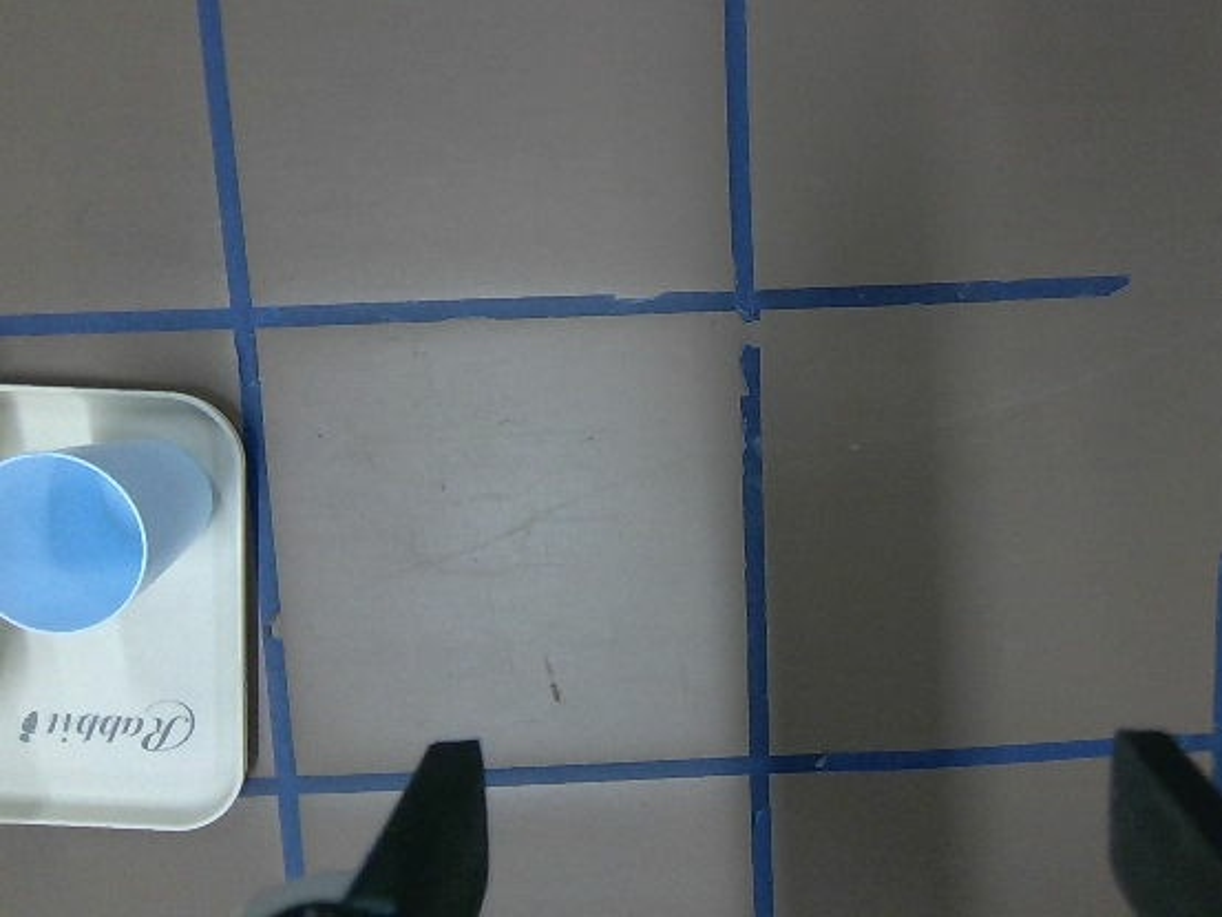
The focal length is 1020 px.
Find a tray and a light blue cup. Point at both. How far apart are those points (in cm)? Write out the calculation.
Tray: at (124, 728), depth ≈ 51.6 cm
Light blue cup: at (96, 518), depth ≈ 48.7 cm
Difference across the image ≈ 11.0 cm
Depth difference = 51.6 − 48.7 = 2.9 cm
Total distance = √(difference across the image² + depth difference²) = √(11.0² + 2.9²) = 11.4 cm
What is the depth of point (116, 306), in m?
0.487
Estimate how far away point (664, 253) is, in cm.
49.1
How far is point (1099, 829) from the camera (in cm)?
54.1
